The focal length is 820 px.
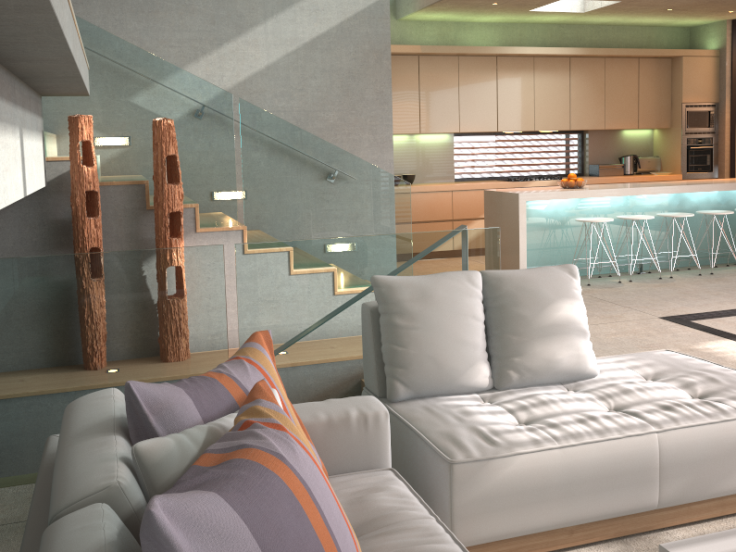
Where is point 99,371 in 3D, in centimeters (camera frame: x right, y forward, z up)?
(-117, 363, -41)

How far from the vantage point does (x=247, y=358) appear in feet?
7.76

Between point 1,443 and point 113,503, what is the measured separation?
220cm

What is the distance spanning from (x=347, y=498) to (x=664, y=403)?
139cm

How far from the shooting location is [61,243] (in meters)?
5.43

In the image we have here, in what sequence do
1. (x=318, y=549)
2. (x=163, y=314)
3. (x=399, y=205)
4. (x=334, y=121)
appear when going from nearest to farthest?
(x=318, y=549) < (x=163, y=314) < (x=399, y=205) < (x=334, y=121)

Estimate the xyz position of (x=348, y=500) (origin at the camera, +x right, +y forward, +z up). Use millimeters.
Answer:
(-54, 2371, -634)

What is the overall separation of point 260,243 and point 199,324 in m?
0.46

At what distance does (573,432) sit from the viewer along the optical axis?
284 cm

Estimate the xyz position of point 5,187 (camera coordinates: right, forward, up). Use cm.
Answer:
(-145, 329, 35)

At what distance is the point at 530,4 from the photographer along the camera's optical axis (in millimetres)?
9043

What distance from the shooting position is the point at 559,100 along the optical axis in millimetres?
10415

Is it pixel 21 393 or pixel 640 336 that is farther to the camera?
pixel 640 336

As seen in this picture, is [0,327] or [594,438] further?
[0,327]

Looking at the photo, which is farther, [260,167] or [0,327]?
[260,167]

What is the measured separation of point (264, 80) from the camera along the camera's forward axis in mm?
7046

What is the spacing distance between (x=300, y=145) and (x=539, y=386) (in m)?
3.07

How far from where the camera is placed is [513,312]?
134 inches

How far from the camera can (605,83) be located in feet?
34.7

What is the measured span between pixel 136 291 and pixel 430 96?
6.90 metres

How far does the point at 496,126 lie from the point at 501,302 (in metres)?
7.15

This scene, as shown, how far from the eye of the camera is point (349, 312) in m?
3.93

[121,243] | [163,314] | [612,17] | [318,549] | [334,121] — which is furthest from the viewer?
[612,17]
